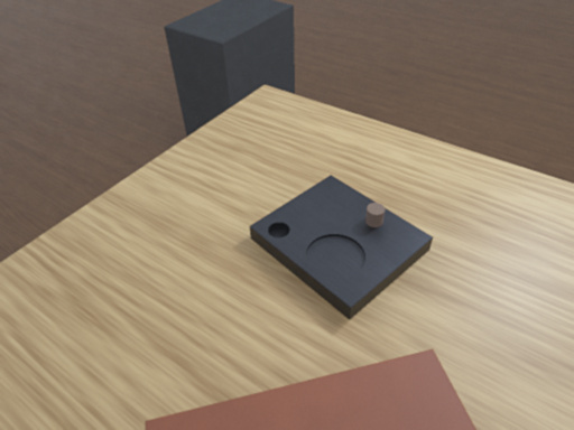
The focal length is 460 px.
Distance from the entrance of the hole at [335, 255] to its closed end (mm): 3
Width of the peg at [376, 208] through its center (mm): 15
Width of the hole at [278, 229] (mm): 19
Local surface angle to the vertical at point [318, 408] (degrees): 90
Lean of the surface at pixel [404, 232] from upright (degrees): 90
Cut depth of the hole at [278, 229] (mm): 9
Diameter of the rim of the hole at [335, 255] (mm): 48
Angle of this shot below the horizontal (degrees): 43
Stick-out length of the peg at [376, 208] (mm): 15
